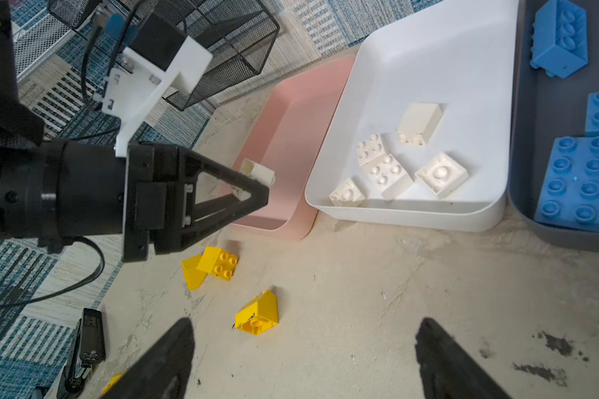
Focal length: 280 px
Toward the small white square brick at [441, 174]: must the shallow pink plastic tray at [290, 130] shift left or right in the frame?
right
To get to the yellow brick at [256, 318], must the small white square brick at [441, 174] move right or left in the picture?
left
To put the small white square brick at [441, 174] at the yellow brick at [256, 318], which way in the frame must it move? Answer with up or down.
down
